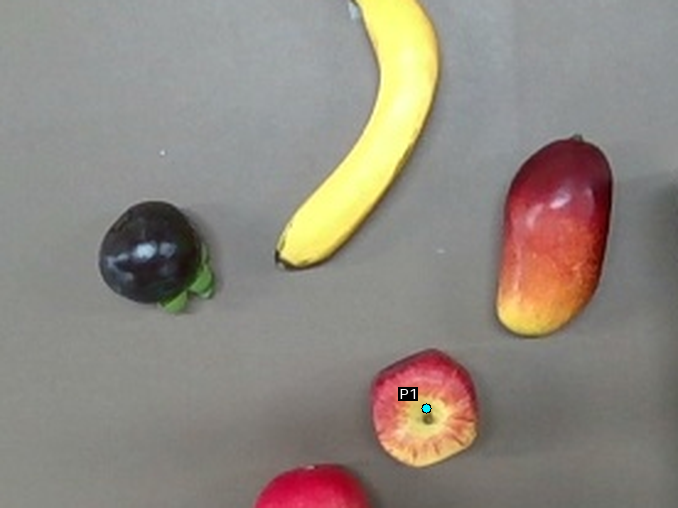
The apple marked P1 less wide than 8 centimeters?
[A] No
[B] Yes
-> B
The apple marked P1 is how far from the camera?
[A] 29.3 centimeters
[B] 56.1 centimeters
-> B
